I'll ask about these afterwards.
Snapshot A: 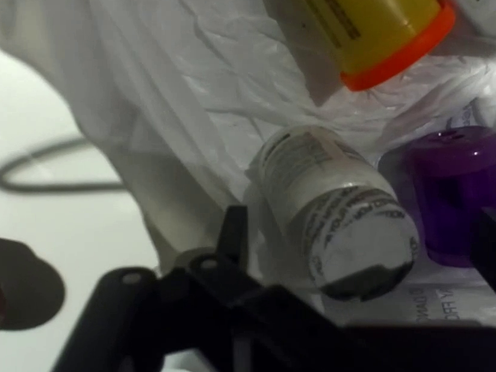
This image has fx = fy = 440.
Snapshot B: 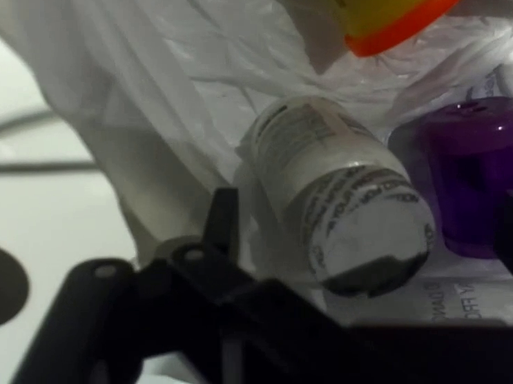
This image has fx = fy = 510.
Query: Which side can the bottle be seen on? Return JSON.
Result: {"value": "right"}
